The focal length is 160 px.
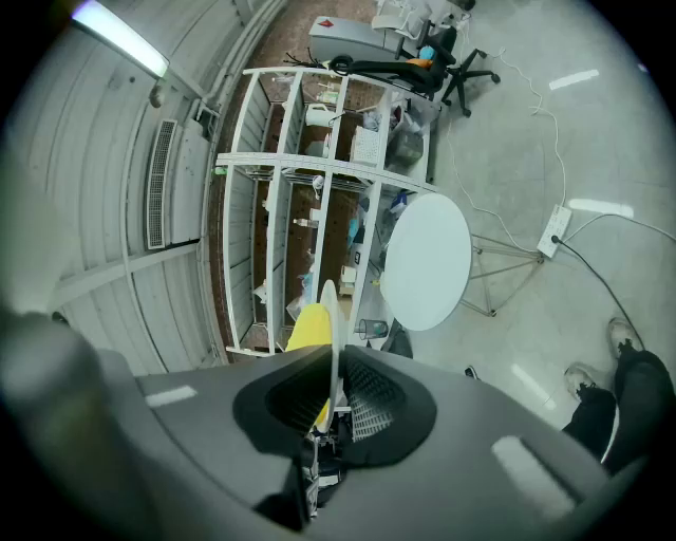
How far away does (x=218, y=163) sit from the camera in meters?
1.013

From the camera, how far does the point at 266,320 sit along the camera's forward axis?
7.062ft

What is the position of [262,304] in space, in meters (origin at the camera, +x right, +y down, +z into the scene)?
(-1.086, 0.501, 2.076)

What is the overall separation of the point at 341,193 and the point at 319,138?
28.79 inches

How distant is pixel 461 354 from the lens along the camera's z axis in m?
0.857

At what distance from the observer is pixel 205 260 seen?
5.722 ft

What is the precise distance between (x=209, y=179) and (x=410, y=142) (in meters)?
2.226

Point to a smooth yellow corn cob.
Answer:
(306,327)

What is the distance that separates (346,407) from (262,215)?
10.042 ft

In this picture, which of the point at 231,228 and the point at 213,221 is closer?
the point at 231,228

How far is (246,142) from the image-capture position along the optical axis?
116.0cm

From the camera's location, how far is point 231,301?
138.9 centimetres

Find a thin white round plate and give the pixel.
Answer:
(334, 327)

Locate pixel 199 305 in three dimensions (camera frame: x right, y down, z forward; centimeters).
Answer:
(-221.7, 58.1, 200.2)

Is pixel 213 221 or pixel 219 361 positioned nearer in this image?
pixel 213 221

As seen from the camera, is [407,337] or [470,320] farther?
[407,337]

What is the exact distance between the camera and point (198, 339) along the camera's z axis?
6.514ft

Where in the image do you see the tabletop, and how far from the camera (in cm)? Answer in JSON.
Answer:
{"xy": [428, 261], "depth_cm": 48.4}

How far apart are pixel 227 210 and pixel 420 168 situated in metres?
1.733

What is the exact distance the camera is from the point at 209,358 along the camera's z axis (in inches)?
85.02
